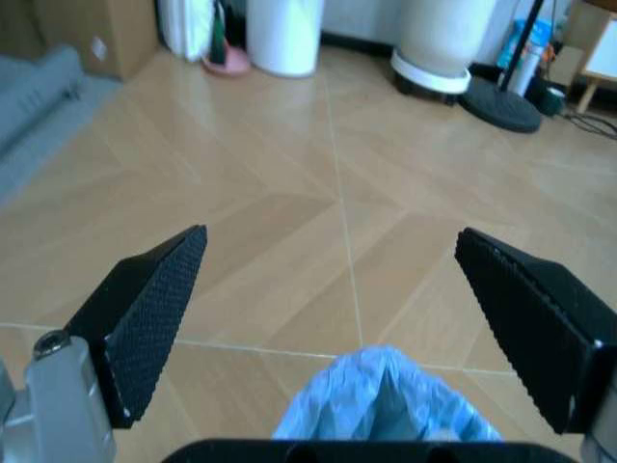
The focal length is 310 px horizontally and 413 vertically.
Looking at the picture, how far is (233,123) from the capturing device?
1102mm

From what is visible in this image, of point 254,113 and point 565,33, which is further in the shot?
point 565,33

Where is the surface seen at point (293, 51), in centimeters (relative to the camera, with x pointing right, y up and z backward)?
(-5.7, 61.0, -139.9)

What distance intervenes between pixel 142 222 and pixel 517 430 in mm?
842

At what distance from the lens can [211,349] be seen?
56.9 cm

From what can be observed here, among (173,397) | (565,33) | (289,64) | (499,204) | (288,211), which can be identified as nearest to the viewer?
(173,397)

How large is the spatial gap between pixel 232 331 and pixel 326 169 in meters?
0.542

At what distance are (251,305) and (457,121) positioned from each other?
49.10 inches

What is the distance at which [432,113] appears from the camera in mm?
1452

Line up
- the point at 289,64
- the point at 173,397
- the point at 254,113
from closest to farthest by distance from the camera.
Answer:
the point at 173,397 < the point at 254,113 < the point at 289,64

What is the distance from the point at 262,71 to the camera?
1451 millimetres

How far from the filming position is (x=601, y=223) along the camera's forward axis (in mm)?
1066

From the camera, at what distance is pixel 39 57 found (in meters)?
1.131

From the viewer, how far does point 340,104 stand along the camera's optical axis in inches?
53.22

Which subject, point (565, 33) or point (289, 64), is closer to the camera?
point (289, 64)

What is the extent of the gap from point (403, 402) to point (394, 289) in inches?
18.52

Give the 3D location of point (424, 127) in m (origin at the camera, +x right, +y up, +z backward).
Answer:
(0.504, 0.337, -1.331)

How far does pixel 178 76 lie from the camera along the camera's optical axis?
127.9 cm

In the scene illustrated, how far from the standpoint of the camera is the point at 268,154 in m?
1.009

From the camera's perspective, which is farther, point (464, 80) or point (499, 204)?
point (464, 80)

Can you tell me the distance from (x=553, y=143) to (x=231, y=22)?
1.667 meters

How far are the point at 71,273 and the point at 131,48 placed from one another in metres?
0.853

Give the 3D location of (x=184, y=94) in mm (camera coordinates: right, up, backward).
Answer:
(-464, 397, -1186)
